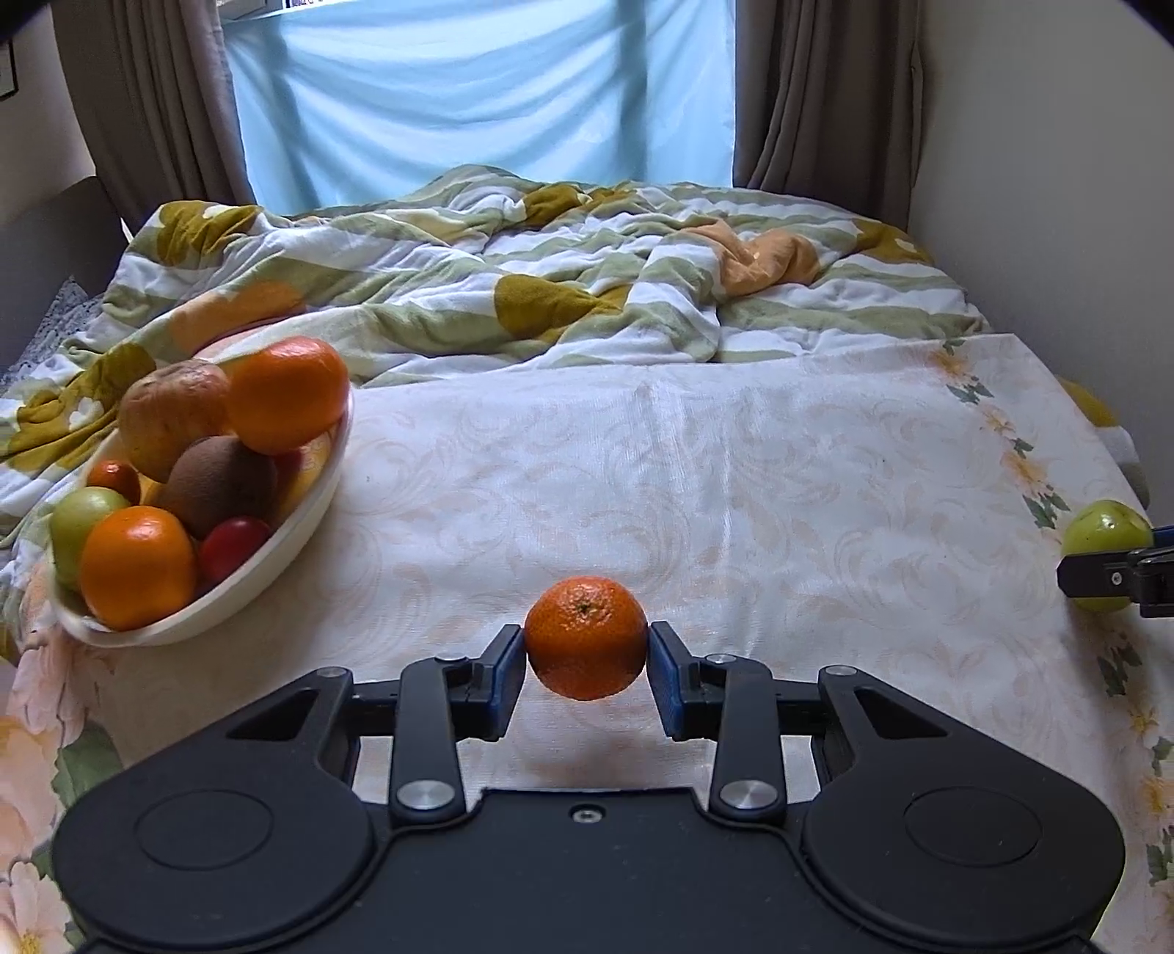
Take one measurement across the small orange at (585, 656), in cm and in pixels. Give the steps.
Real span ≈ 3.4 cm
Opposite edges: (585, 576), (585, 700)
Span in pixels = 700 − 576 = 124 px
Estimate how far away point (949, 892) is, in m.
0.037
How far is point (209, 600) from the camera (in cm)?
16.2
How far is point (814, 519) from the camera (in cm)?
21.9
